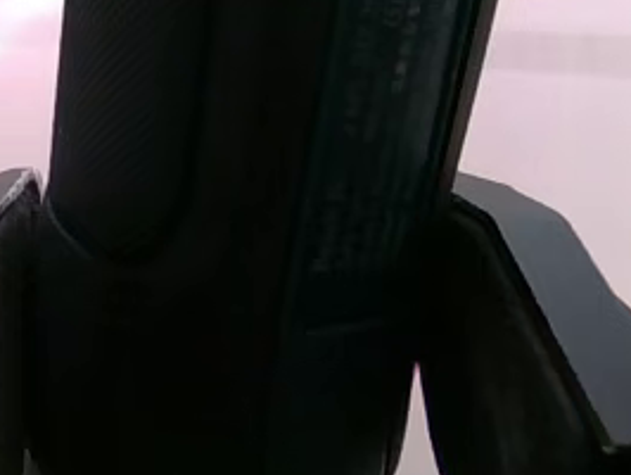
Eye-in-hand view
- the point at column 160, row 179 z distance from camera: 7.0 cm
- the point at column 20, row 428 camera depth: 8.1 cm
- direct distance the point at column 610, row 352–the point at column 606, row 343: 0.1 cm
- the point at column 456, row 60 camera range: 7.1 cm
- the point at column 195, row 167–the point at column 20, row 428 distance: 3.1 cm
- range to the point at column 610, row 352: 7.0 cm
